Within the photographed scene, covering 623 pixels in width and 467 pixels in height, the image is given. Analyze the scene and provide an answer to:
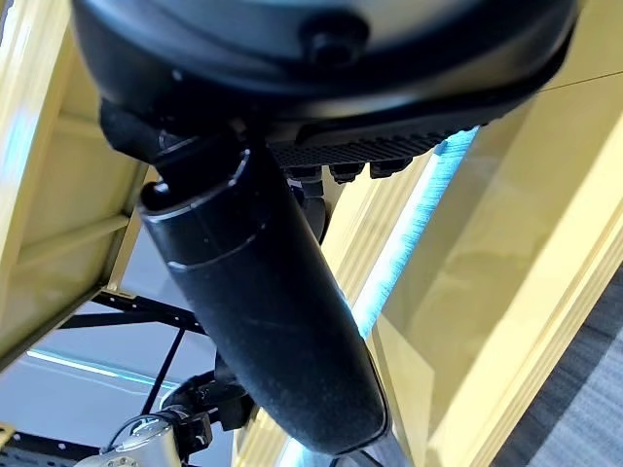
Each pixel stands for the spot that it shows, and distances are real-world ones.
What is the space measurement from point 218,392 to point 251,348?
44.1cm

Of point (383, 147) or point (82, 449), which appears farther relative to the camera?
point (82, 449)

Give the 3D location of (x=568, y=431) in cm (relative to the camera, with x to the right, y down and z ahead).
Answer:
(48.1, 36.2, 54.4)

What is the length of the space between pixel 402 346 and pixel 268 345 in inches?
30.65

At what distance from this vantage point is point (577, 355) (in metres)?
0.57

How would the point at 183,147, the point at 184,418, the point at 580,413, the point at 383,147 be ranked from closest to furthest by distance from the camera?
1. the point at 183,147
2. the point at 383,147
3. the point at 184,418
4. the point at 580,413

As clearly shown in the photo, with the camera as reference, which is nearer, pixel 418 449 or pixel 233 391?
pixel 233 391

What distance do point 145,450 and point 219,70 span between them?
0.39 m

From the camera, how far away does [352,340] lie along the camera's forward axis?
0.07m

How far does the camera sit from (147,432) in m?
0.31

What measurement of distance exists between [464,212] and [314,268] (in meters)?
0.77

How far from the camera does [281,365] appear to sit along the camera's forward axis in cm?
6.3

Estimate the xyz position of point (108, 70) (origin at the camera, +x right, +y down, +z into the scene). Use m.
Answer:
(-0.033, -0.028, 0.048)

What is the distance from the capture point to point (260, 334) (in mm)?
61

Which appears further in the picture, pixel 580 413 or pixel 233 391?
pixel 580 413

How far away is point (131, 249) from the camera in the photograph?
30.29 inches

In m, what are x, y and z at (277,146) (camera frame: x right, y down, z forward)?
(-0.008, -0.021, 0.066)

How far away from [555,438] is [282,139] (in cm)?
79.5

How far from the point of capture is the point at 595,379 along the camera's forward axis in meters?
0.54

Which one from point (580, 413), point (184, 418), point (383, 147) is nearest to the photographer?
point (383, 147)

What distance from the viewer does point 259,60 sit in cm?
4.7

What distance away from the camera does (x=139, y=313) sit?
0.80m
